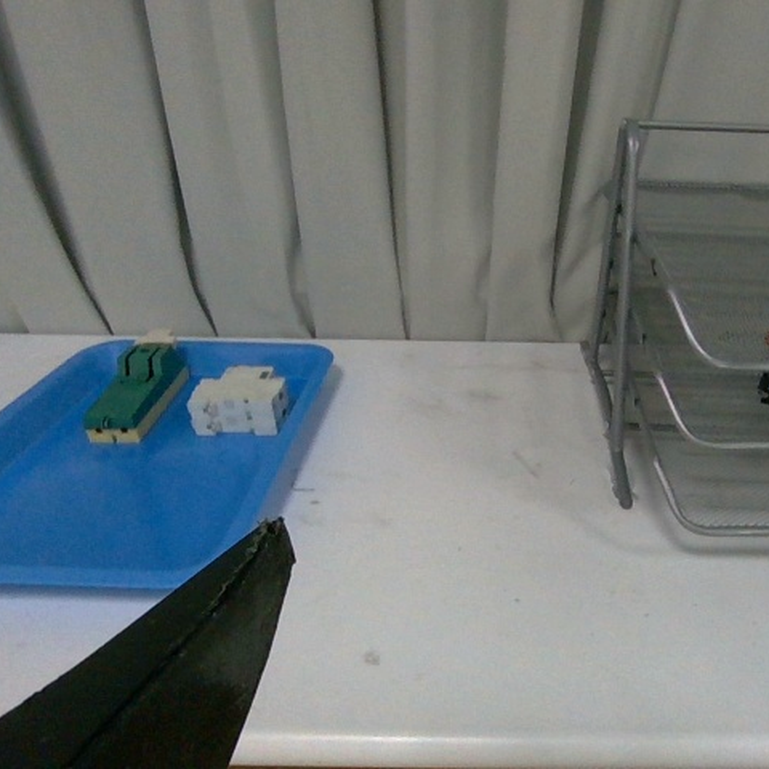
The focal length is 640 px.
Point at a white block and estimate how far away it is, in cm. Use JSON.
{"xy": [236, 401], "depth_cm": 55.7}
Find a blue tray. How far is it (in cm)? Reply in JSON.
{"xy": [114, 483], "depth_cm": 51.7}
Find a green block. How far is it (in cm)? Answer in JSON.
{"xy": [135, 394], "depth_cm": 57.5}
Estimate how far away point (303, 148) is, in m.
0.62
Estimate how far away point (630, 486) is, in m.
0.52
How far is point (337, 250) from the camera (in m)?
0.68
